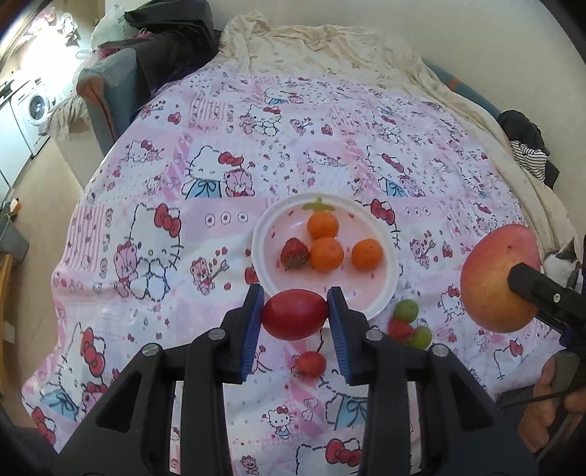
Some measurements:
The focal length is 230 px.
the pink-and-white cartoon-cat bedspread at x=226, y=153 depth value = 36.2 cm
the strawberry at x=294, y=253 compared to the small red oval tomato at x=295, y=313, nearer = The small red oval tomato
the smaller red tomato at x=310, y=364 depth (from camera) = 20.3 cm
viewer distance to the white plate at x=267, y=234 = 28.9 cm
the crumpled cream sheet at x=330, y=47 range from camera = 93.2 cm
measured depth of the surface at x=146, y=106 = 32.5 cm
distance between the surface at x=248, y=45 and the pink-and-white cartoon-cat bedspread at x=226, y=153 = 99.5 cm
